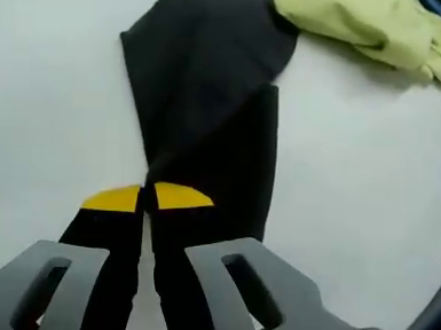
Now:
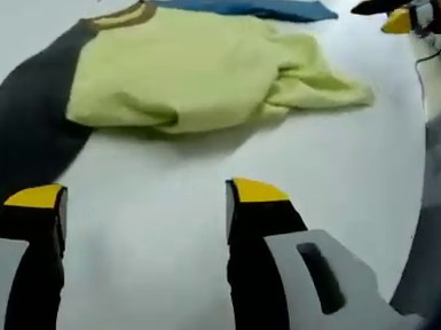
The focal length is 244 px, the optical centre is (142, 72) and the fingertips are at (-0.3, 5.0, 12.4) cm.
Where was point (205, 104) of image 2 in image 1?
[402, 42]
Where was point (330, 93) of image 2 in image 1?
out of view
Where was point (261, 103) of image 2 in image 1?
[424, 62]
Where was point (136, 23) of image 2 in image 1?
out of view
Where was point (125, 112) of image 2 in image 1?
[336, 24]
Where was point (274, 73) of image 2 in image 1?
[429, 41]
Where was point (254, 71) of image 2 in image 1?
[419, 32]
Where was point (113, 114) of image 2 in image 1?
[326, 22]
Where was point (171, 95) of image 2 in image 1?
[378, 22]
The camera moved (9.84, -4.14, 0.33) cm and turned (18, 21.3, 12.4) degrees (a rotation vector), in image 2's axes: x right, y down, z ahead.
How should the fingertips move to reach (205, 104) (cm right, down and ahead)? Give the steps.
Same point in image 1: (402, 42)
Lens distortion: too large to triangulate
Estimated depth ≈ 17.4 cm
Right of the camera ≈ 4.7 cm
Down from the camera ≈ 2.3 cm
Offset = (right, down, depth) − fingertips = (4.7, 2.3, 17.4) − (-0.3, 5.0, 12.4) = (5.0, -2.7, 5.0) cm
Would the fingertips close on that exact spot? no
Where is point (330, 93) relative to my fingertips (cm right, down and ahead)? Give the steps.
Same point in image 1: out of view, so can't triangulate
Estimated depth ≈ 21.9 cm
Right of the camera ≈ 21.8 cm
Down from the camera ≈ 2.4 cm
Offset = (right, down, depth) − fingertips = (21.8, 2.4, 21.9) − (-0.3, 5.0, 12.4) = (22.1, -2.6, 9.5) cm
Would the fingertips close on that exact spot? no
